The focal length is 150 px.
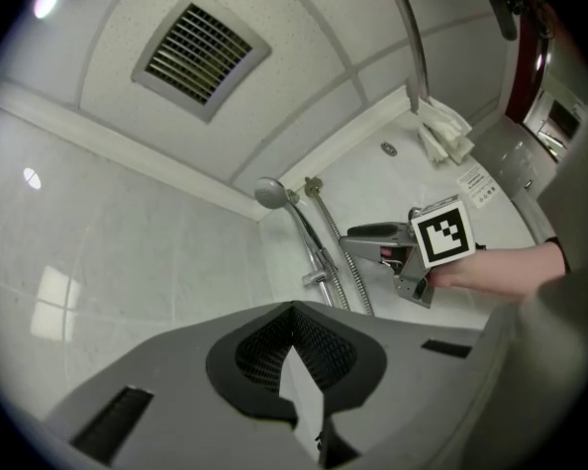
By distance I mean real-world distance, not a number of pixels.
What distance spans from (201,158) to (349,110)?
524 mm

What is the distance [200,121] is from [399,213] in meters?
0.600

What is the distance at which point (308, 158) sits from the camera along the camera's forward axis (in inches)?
20.65

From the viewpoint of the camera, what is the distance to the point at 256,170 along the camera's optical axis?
52.4 cm

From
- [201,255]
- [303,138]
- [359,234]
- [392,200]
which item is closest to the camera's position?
[359,234]

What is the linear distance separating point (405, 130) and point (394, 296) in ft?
1.657

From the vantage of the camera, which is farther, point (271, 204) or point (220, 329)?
point (271, 204)

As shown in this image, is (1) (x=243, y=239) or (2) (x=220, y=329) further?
(1) (x=243, y=239)

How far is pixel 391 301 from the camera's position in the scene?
12.23 inches

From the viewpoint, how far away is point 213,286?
38.1 centimetres

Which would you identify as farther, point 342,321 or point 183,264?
point 183,264

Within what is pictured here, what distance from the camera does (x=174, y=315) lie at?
0.873 ft

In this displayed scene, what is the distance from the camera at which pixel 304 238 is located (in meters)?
0.466

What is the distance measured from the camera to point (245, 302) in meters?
0.439

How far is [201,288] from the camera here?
35.1 centimetres

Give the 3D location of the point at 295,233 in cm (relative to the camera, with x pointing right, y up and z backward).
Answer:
(0.5, 0.7, -54.4)

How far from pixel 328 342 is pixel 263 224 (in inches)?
24.63

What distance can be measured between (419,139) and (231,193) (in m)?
0.693

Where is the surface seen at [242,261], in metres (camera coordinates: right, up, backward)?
(-0.181, -0.095, -0.507)

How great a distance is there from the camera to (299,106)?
35.7 cm

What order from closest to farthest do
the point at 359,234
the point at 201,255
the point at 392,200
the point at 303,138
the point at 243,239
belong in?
the point at 359,234 → the point at 392,200 → the point at 201,255 → the point at 303,138 → the point at 243,239

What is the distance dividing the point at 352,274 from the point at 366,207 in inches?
7.65

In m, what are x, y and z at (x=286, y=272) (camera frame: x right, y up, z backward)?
(-0.026, -0.134, -0.527)
